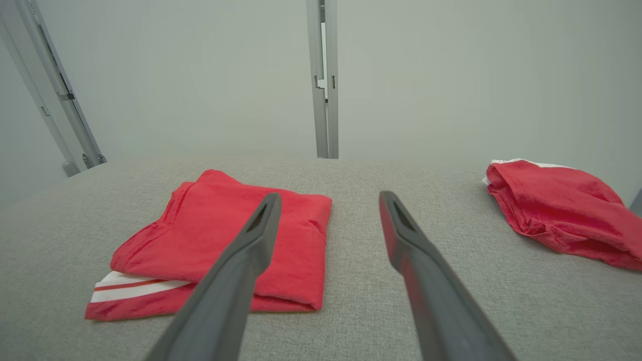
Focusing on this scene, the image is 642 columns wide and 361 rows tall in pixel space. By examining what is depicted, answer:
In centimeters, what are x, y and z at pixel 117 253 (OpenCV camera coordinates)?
(-20.0, 7.4, 23.6)

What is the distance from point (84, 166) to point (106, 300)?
3.901 ft

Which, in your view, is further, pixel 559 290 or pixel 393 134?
pixel 393 134

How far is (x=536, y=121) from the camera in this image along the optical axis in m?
0.662

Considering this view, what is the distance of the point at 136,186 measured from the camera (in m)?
0.440

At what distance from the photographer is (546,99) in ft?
2.077

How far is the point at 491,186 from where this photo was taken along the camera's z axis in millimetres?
347

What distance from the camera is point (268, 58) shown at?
2.441 feet

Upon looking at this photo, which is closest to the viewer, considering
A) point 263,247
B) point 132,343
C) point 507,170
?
point 263,247

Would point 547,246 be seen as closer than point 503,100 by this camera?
Yes

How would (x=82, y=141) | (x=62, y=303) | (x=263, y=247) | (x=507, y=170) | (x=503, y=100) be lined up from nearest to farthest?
(x=263, y=247)
(x=62, y=303)
(x=507, y=170)
(x=503, y=100)
(x=82, y=141)

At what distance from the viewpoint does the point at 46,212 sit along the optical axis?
391 millimetres

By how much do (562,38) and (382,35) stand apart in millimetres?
435

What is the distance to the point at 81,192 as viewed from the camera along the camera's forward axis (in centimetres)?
44.3

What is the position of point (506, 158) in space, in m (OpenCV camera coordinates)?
(0.553, -0.062, 0.722)

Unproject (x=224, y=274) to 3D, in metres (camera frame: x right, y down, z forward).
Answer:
(-0.028, 0.028, 0.071)

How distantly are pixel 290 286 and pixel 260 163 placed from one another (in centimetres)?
33.3

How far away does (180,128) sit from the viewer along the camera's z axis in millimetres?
925

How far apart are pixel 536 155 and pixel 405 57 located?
1.566ft

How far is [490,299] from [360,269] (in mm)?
119

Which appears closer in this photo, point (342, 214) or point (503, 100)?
point (342, 214)

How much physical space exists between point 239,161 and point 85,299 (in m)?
0.334

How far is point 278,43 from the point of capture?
719mm
